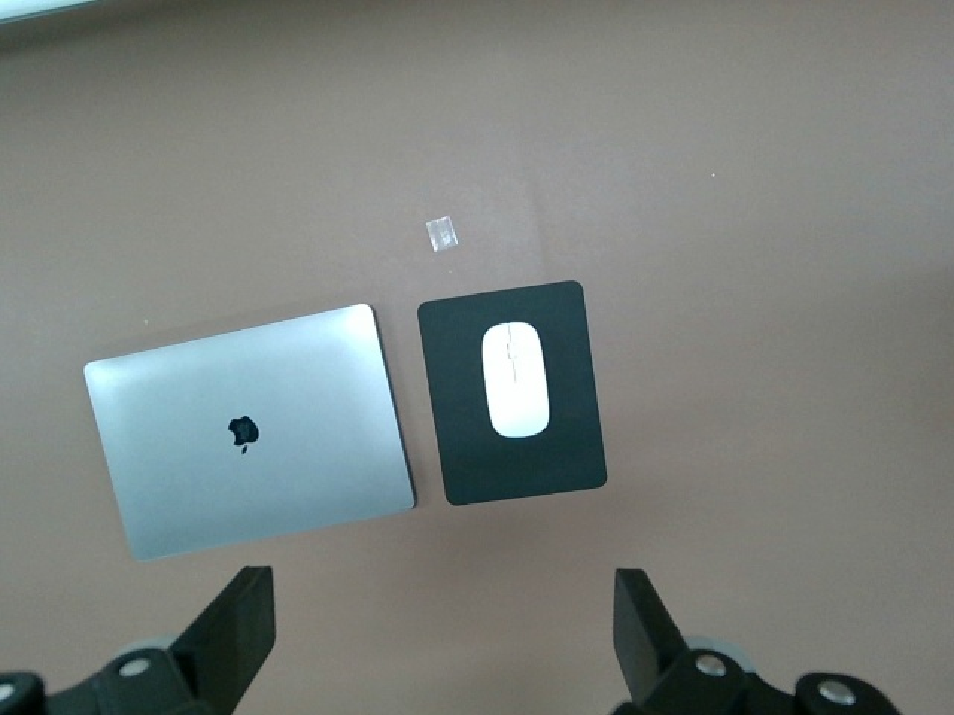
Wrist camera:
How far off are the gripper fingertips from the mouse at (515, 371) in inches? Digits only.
16.1
